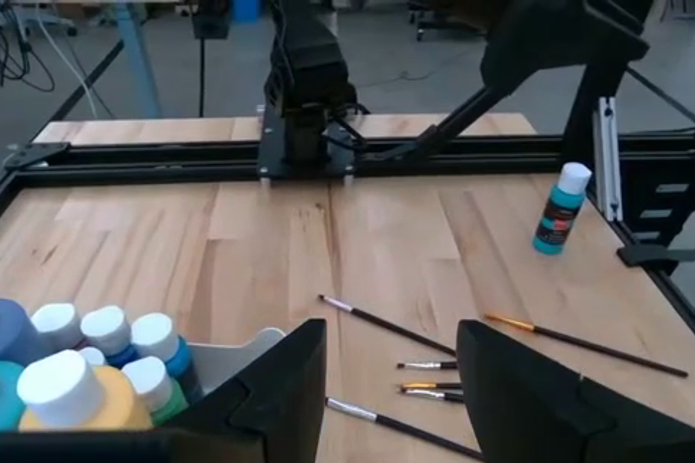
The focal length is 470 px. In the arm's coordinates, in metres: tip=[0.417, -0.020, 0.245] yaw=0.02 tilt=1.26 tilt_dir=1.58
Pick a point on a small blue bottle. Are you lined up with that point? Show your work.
Small blue bottle: pixel (567, 194)
Spot straight below the gripper: below the picture
Offset right in the picture: about 0.208 m
Offset up in the picture: about 0.333 m
Picture right, in the arm's axes = (cos(yaw), sin(yaw)) = (cos(0.02), sin(0.02)) = (1.000, 0.020)
Picture up, in the arm's axes = (-sin(yaw), cos(yaw)) = (-0.020, 1.000)
Move = offset right * picture right + offset up * picture up = 0.208 * (1.000, 0.020) + 0.333 * (-0.020, 1.000) = (0.201, 0.337) m
Goal = tip + move = (0.417, -0.020) + (0.201, 0.337) = (0.618, 0.317) m
Length of the move = sqrt(0.201^2 + 0.337^2) = 0.392 m
Lined up (within 0.02 m)? 0.392 >= 0.02, so no
